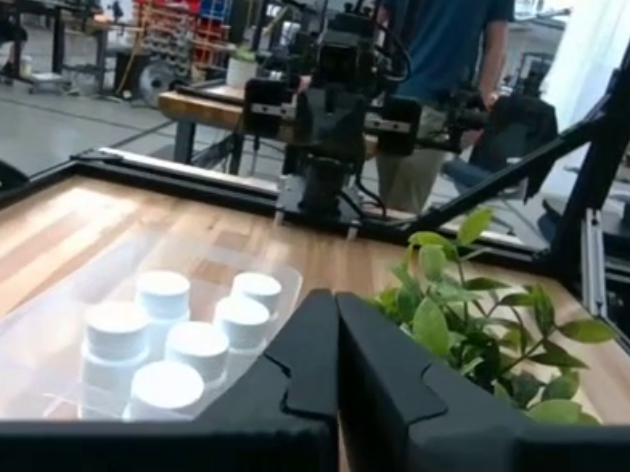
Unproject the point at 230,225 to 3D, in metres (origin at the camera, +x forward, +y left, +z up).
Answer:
(0.702, 0.115, 0.014)

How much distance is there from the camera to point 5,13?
13.753 feet

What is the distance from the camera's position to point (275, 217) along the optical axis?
761 mm

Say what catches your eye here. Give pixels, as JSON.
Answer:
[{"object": "person", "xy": [449, 32]}]

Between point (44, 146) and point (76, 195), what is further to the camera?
point (44, 146)

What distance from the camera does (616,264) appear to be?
0.83 meters

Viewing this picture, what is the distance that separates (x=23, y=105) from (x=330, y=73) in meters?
4.47

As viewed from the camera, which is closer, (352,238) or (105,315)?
(105,315)

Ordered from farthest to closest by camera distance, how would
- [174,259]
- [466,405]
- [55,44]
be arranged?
[55,44] → [174,259] → [466,405]

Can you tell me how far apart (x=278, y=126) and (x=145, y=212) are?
23.1 cm

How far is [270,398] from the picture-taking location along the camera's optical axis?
0.06 m

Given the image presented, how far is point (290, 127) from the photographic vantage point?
22.92 inches

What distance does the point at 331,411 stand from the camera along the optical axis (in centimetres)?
6.2

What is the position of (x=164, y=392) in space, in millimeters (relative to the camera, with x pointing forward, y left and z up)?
(250, 73, -76)

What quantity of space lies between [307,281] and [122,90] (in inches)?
176.15

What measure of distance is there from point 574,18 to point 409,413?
13.700 ft

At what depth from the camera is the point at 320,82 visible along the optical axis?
0.56m

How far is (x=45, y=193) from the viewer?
0.66 m
